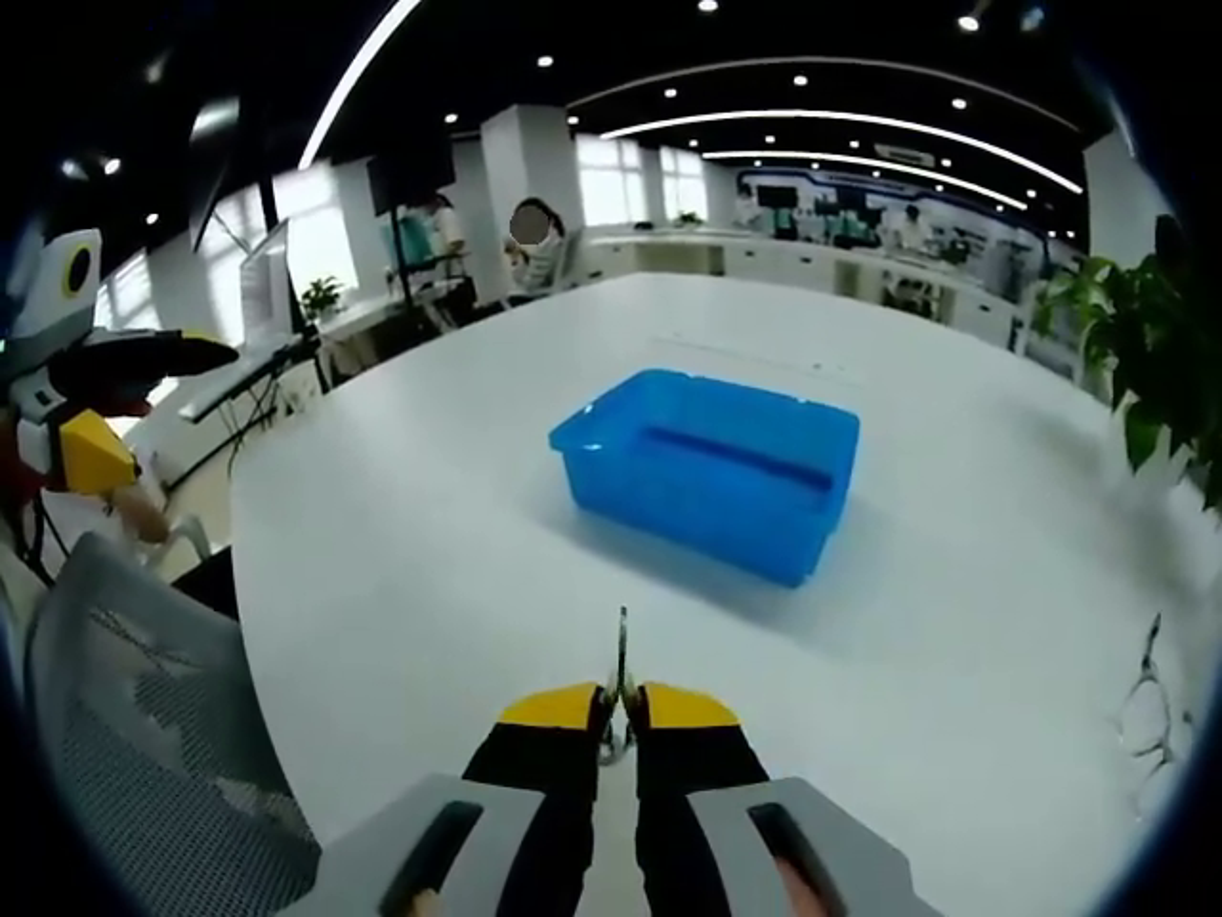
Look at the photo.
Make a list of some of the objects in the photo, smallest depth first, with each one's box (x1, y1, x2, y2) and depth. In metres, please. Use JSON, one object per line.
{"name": "blue plastic bin", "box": [550, 369, 859, 586], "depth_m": 0.259}
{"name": "green potted plant", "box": [302, 275, 342, 321], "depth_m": 2.086}
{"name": "computer monitor", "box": [836, 185, 867, 212], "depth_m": 3.399}
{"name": "computer monitor", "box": [756, 185, 798, 210], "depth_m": 3.916}

